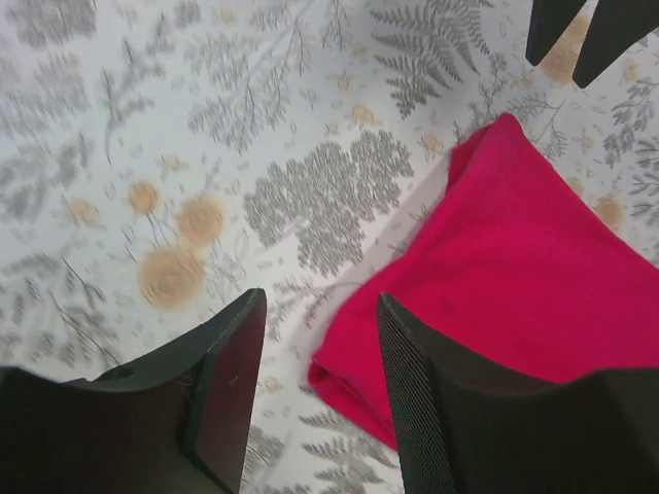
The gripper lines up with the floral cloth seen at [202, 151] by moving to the left.
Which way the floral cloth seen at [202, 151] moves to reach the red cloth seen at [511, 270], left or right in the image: right.
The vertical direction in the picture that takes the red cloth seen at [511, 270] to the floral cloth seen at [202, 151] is up.
